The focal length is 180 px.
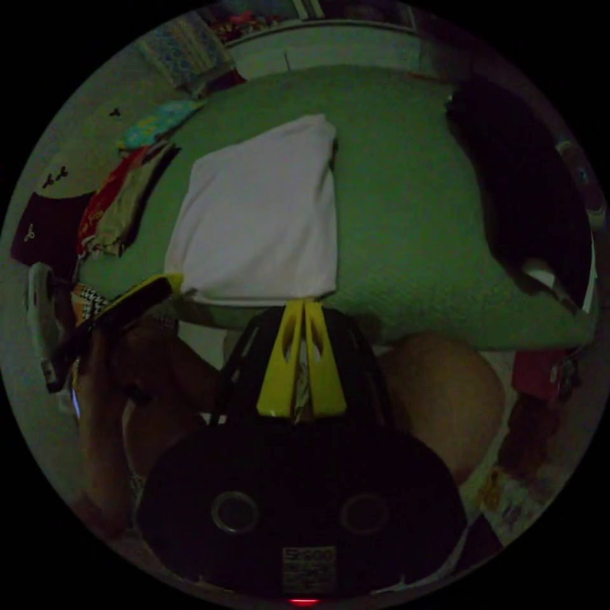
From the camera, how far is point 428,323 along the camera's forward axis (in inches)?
6.95

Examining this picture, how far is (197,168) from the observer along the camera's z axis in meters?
0.25

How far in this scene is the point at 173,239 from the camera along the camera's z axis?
0.25m
